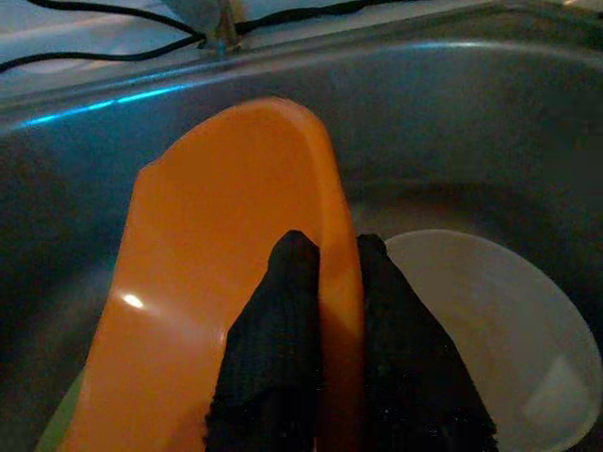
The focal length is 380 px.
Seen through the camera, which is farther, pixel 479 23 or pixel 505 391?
pixel 479 23

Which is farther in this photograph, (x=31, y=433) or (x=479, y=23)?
(x=479, y=23)

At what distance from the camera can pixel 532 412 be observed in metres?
0.22

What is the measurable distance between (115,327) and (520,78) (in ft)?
1.02

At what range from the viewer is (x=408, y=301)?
66 mm

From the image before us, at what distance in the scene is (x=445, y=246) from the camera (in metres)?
0.30

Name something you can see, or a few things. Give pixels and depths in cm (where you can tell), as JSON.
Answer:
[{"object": "white dish", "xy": [490, 321], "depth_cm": 26.1}, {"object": "orange plate", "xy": [227, 273]}]

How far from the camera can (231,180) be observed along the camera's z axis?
0.545 ft

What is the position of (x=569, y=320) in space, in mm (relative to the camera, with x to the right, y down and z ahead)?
(176, 65, 245)

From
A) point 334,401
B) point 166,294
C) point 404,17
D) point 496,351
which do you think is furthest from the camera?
point 404,17

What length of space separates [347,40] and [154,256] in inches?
9.07

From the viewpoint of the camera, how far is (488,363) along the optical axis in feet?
0.80

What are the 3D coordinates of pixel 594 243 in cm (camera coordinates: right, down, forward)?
(19.2, 1.4, 24.3)

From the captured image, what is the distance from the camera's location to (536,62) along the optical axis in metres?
0.25

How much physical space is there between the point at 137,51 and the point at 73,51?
5.6cm

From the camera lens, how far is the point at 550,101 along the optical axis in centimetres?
24.9

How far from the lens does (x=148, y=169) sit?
194 mm

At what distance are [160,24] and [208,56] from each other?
62 millimetres
